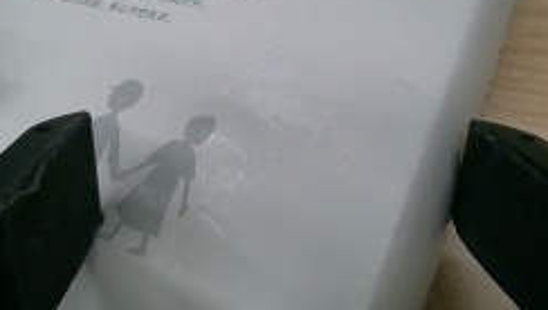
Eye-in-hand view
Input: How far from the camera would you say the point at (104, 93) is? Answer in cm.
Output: Looks like 10.8 cm.
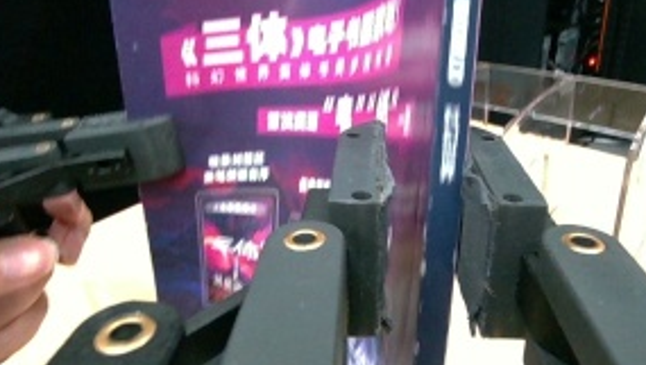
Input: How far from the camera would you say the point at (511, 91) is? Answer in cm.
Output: Looks like 41.6 cm.
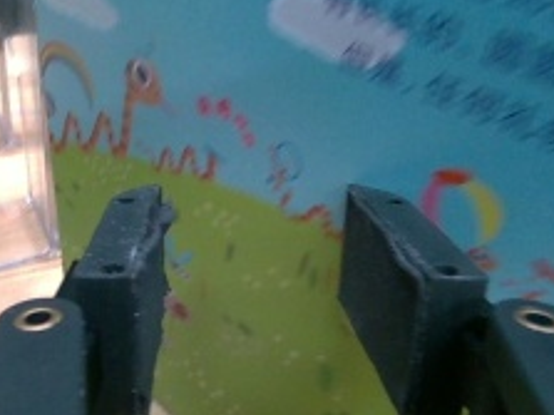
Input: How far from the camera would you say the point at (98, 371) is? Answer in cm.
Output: Looks like 7.0 cm.
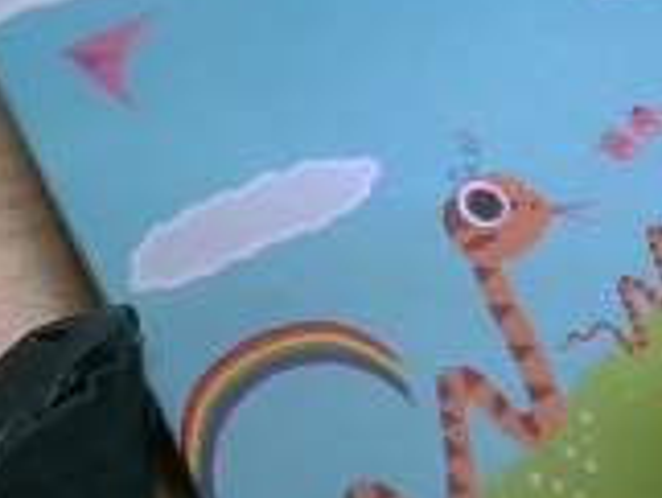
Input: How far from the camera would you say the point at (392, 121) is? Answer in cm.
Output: Looks like 10.6 cm.
